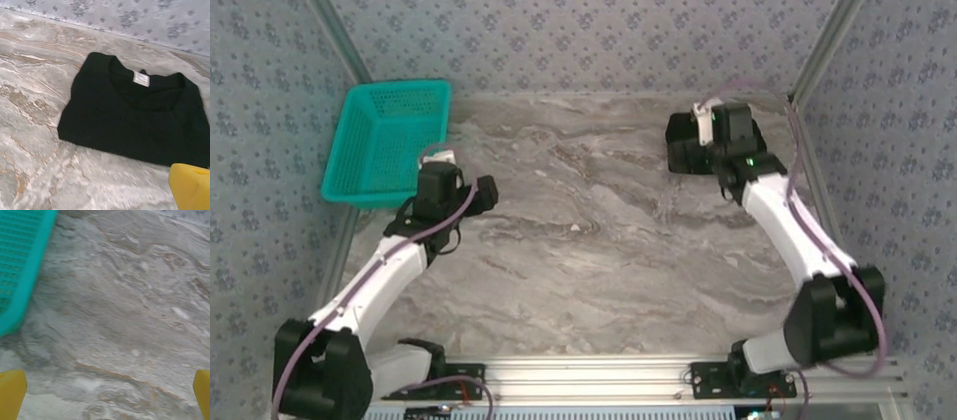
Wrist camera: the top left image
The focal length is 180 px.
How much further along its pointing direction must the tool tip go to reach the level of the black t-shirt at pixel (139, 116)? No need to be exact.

roughly 18 centimeters

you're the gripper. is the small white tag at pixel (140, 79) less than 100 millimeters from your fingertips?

nope

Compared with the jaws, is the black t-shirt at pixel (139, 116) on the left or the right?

right

